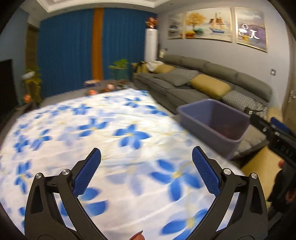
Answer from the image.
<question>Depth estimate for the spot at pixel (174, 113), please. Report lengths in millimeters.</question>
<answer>The spot at pixel (174, 113) sits about 1615 millimeters away.</answer>
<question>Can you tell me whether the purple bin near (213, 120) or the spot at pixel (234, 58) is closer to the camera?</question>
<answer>Going with the purple bin near (213, 120).</answer>
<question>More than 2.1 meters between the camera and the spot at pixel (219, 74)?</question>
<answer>No</answer>
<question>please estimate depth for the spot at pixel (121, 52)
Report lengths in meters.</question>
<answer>Approximately 2.80 meters.</answer>
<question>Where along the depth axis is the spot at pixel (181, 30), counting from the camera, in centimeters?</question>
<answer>Looks like 205 centimeters.</answer>
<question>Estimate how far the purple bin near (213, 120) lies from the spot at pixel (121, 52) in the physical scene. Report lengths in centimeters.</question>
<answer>About 318 centimeters, straight-line.</answer>
